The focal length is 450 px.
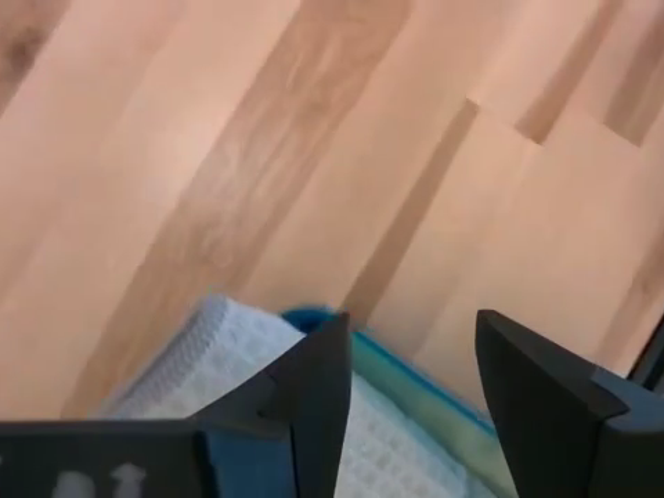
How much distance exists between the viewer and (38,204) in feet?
0.710

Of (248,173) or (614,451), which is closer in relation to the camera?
(614,451)

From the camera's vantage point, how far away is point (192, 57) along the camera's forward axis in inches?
8.45

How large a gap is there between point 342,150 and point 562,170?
108 mm

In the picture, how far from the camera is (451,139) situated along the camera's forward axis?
0.212 metres

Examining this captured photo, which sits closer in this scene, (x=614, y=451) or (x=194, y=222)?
(x=614, y=451)

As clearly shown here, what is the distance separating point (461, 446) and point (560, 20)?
204 millimetres

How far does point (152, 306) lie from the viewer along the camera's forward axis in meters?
0.216

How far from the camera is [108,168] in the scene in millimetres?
216

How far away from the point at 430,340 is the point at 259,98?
14.1 cm

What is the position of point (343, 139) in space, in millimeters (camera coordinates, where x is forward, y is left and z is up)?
(213, -6, 52)

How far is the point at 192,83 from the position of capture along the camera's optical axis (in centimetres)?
21.5

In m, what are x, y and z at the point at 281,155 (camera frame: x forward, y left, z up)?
(0.214, 0.023, 0.044)

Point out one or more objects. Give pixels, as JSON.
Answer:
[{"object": "pale towel", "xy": [217, 357]}, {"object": "teal bin", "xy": [403, 385]}]

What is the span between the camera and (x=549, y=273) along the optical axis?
211 millimetres

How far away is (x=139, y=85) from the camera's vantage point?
21.5 centimetres

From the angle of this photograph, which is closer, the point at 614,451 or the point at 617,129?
the point at 614,451

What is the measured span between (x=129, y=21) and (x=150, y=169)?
0.226ft
